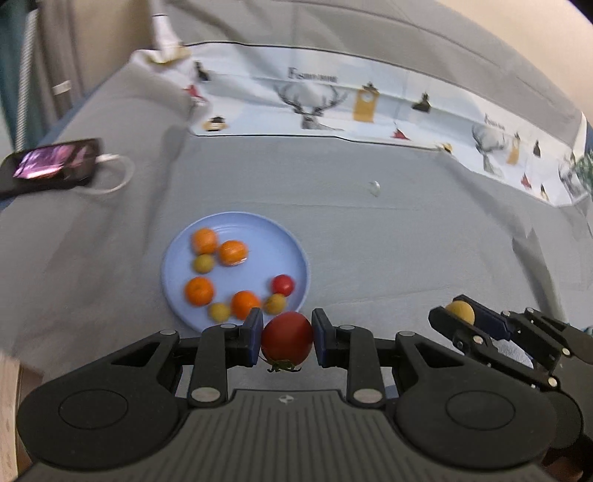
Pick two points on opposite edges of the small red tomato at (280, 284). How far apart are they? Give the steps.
True size ≈ 3.2 cm
Edges: (271, 282), (294, 288)
Apparent size = √((294 − 271)² + (288 − 282)²) = 24 px
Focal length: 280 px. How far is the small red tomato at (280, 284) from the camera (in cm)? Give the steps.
Distance = focal length × true size ÷ apparent size = 280 × 3.2 ÷ 24 = 37.3 cm
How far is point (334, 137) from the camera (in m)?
0.62
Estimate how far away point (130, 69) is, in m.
0.32
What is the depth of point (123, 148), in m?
0.31
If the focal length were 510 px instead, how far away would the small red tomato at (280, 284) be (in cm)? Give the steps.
Distance = focal length × true size ÷ apparent size = 510 × 3.2 ÷ 24 = 68.0 cm
